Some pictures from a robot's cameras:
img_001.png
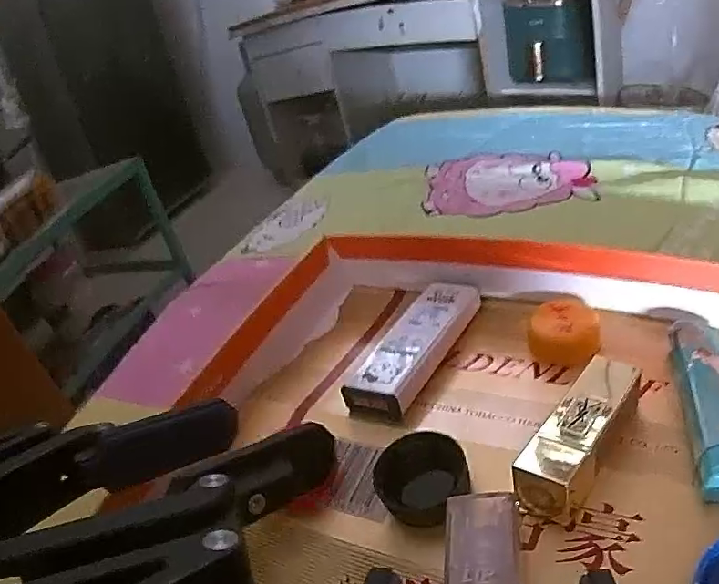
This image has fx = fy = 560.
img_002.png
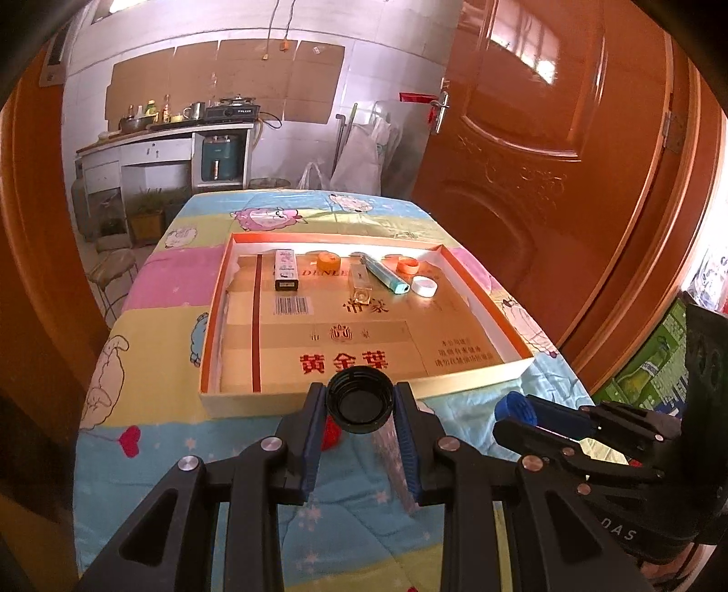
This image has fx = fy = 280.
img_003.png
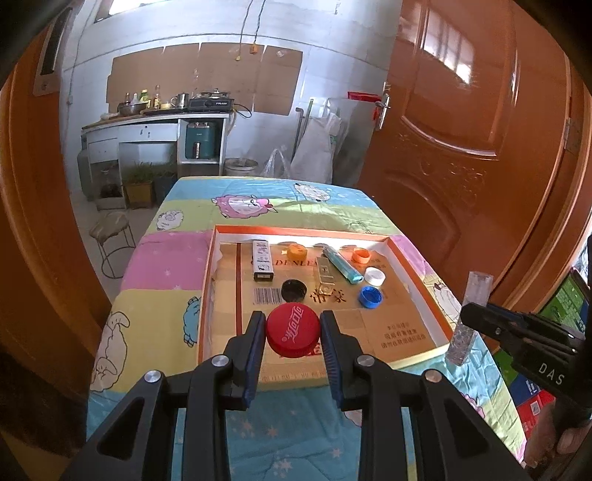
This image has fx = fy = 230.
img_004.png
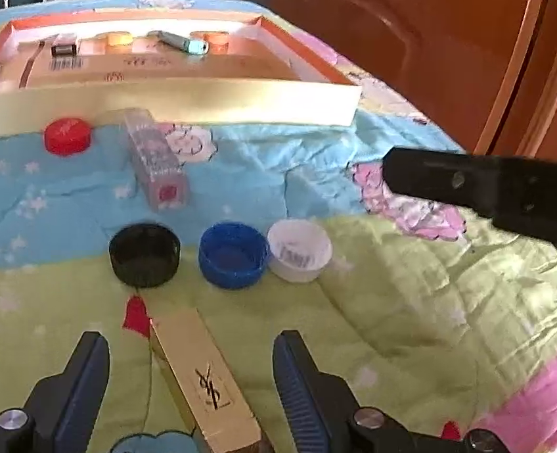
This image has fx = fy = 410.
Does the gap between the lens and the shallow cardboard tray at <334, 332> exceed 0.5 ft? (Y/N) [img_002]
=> Y
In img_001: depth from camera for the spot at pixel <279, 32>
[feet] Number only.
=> 5.7
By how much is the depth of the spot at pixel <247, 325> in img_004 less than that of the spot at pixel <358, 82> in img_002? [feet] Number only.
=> 4.4
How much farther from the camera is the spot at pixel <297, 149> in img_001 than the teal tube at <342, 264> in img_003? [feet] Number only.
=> 5.8
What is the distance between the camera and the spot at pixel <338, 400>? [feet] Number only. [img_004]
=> 0.3
